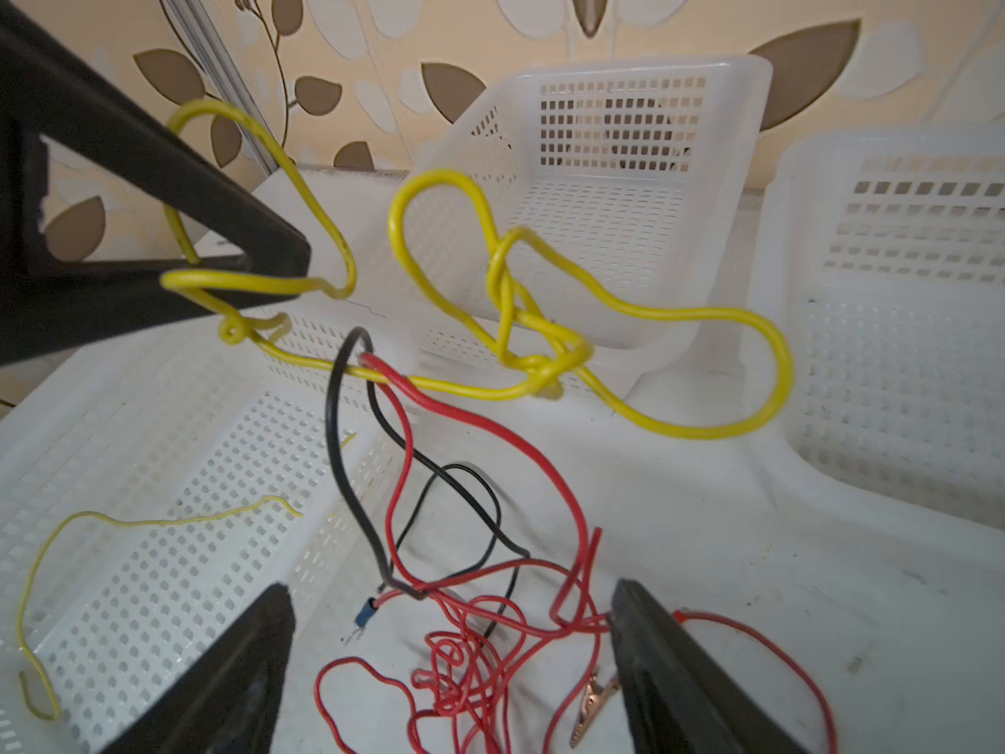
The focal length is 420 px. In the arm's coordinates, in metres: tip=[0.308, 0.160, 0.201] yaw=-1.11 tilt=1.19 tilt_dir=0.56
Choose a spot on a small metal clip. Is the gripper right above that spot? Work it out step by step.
Small metal clip: at (598, 695)
Going straight down, the gripper lands at: (527, 693)
Error right in the picture: about 0.038 m
Error up in the picture: about -0.001 m
Picture right, in the arm's axes = (cos(yaw), sin(yaw)) = (cos(-1.11), sin(-1.11)) = (0.445, -0.896)
Picture up, in the arm's axes = (-sin(yaw), cos(yaw)) = (0.896, 0.445)
Move = error right * picture right + error up * picture up = 0.038 * (0.445, -0.896) + (-0.001) * (0.896, 0.445) = (0.016, -0.034) m
Target = tip + move = (0.308, 0.160) + (0.016, -0.034) = (0.324, 0.126) m
Distance to move = sqrt(0.016^2 + (-0.034)^2) = 0.038 m
Lined up (within 0.02 m)? 0.038 >= 0.02, so no
